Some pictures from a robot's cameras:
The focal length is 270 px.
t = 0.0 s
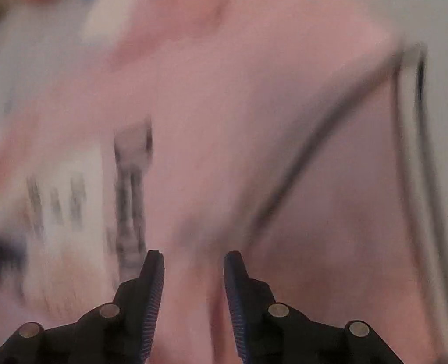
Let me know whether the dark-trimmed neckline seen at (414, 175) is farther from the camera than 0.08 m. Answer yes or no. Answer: yes
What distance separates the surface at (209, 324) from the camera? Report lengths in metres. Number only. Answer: 0.144
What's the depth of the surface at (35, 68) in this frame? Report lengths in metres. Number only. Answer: 0.281
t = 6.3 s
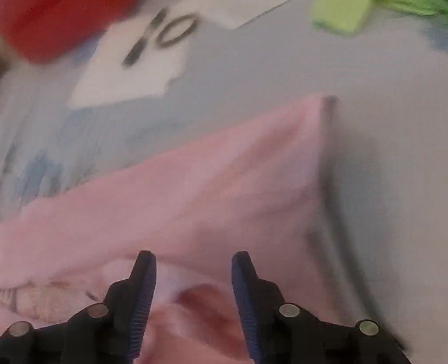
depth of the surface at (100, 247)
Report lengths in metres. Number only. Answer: 0.207
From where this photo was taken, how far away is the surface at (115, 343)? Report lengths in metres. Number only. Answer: 0.063
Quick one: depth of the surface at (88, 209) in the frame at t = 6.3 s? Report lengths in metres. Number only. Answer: 0.229
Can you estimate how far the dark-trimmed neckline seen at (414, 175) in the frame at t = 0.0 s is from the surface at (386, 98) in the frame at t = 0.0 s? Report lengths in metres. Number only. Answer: 0.050
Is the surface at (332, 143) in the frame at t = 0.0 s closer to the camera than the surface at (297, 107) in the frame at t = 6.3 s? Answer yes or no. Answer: yes
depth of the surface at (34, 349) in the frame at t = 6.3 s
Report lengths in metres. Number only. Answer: 0.052
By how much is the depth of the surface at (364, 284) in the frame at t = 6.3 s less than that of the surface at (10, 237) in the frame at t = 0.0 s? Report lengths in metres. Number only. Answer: 0.073
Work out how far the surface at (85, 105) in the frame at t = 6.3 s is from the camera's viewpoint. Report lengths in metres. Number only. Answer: 0.315
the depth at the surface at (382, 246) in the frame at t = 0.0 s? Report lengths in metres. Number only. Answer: 0.126
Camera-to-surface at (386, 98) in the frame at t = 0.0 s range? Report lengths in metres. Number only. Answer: 0.141
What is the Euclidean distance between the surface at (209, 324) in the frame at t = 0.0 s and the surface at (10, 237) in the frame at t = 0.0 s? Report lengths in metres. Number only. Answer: 0.238
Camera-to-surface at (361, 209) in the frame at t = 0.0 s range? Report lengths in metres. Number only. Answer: 0.134
